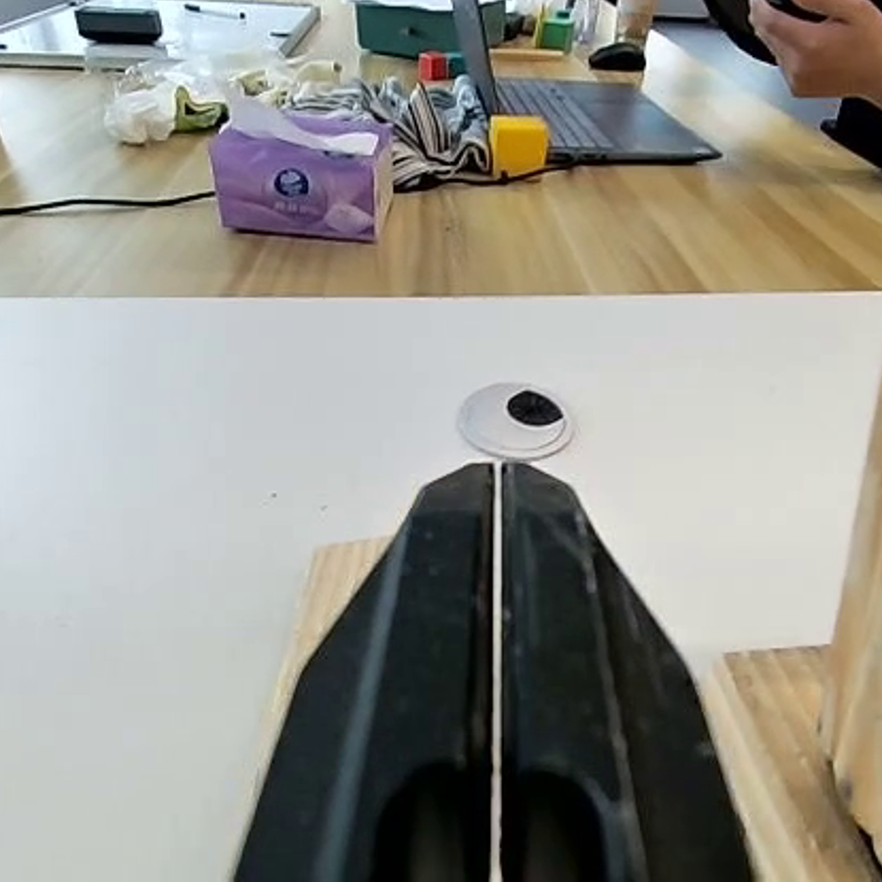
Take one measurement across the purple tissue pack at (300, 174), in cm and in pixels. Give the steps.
Actual size ≈ 8.6 cm
Opposite edges: (295, 235), (306, 115)
Apparent size = √((306 - 295)² + (235 - 115)²) = 121 px
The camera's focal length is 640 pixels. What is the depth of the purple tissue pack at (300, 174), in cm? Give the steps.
Depth = focal length × actual size / apparent size = 640 × 8.6 / 121 = 45.5 cm
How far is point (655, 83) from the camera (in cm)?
84.0
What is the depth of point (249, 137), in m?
0.44
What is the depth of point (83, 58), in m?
0.77
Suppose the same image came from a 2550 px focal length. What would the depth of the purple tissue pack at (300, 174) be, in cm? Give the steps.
Depth = focal length × actual size / apparent size = 2550 × 8.6 / 121 = 181.2 cm
